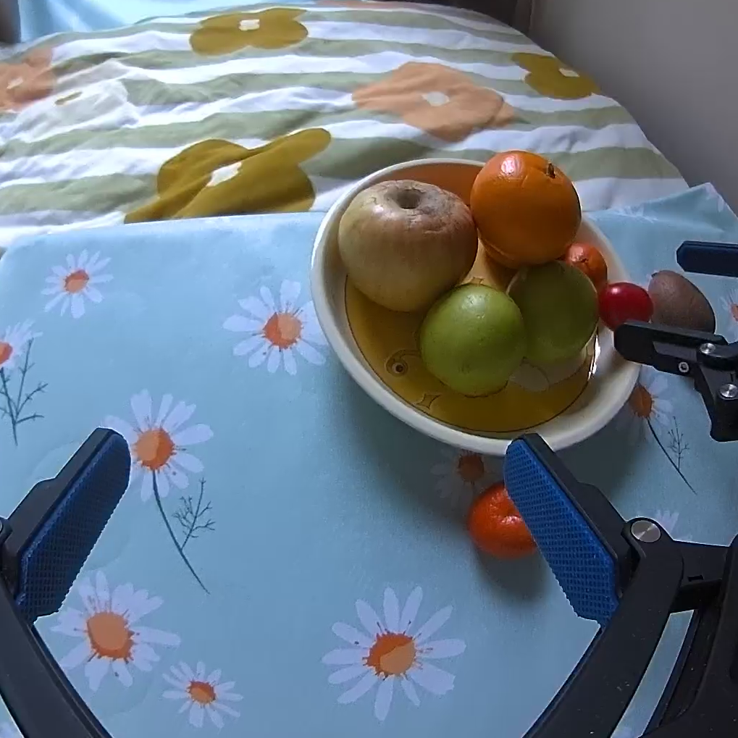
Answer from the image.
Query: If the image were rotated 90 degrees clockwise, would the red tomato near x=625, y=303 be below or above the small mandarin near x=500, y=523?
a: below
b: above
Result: a
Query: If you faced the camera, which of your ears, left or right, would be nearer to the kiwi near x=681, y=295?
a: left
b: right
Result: a
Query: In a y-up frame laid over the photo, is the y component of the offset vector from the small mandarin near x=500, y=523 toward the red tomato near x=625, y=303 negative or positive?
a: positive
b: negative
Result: a
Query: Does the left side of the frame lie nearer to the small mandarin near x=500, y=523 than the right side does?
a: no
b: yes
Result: a
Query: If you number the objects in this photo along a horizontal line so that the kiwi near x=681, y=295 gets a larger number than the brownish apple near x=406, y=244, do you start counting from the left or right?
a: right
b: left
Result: b
